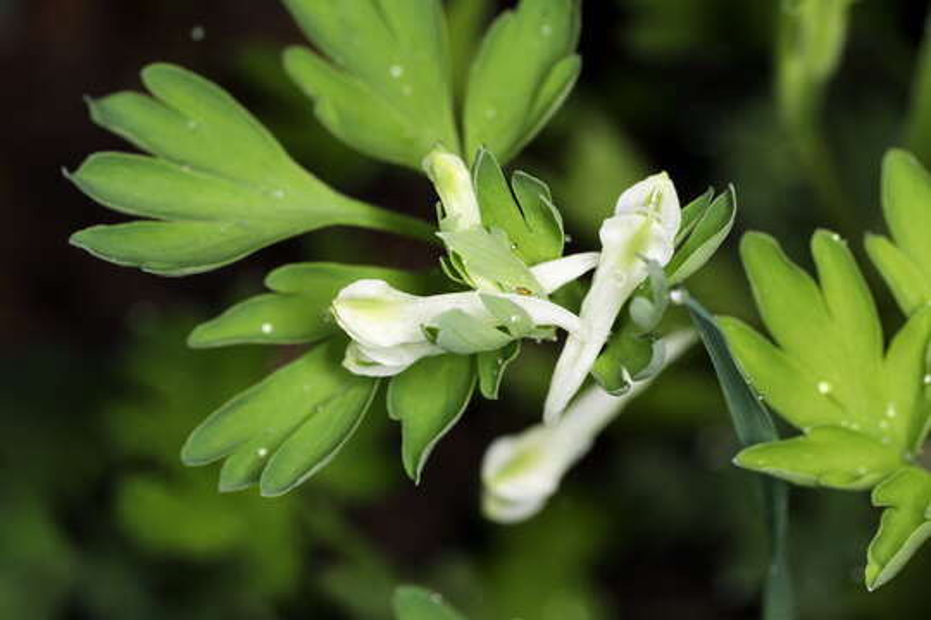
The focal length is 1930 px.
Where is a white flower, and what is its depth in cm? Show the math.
Location: (409, 316)
Edge pixels: (347, 333), (588, 260)
Size in the image = √((588 - 347)² + (333 - 260)²) = 252 px
Real size ≈ 1.8 cm
Depth = focal length · real size / size in the image = 1930 · 1.8 / 252 = 13.8 cm
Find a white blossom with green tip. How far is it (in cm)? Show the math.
Location: (618, 278)
Edge pixels: (547, 421), (666, 174)
Size in the image = √((666 - 547)² + (421 - 174)²) = 274 px
Real size ≈ 2.0 cm
Depth = focal length · real size / size in the image = 1930 · 2.0 / 274 = 14.1 cm
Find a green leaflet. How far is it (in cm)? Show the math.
Location: (204, 181)
Edge pixels: (90, 157), (428, 233)
Size in the image = √((428 - 90)² + (233 - 157)²) = 346 px
Real size ≈ 2.9 cm
Depth = focal length · real size / size in the image = 1930 · 2.9 / 346 = 16.2 cm
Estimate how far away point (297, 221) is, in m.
0.164
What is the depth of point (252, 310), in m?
0.156
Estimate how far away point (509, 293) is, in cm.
14.1
